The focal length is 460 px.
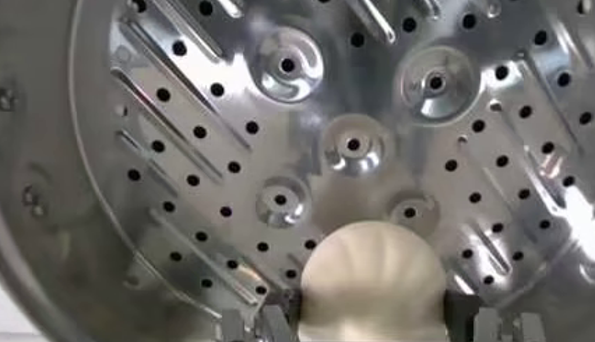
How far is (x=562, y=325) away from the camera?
224 mm

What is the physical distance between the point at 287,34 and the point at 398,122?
0.224 ft

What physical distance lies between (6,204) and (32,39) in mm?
67

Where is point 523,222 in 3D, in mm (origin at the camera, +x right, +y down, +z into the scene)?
(126, 29, 244)

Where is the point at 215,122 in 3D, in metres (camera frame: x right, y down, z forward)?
(-0.040, -0.024, 0.242)

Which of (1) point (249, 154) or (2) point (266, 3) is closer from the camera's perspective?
(2) point (266, 3)

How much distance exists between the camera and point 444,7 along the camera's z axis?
207 mm

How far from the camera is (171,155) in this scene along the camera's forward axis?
0.253m

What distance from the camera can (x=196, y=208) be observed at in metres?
0.266

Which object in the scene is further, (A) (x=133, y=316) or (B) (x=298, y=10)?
(A) (x=133, y=316)

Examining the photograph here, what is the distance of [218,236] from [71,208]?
2.95 inches

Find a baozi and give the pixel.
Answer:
[370, 282]

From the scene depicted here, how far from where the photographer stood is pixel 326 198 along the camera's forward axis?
254mm

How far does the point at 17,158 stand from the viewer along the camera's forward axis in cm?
20.4

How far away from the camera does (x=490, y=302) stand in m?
0.266

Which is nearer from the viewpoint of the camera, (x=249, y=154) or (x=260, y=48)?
(x=260, y=48)

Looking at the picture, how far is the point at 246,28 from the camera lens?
0.221 m

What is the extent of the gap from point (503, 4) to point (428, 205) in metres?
0.106
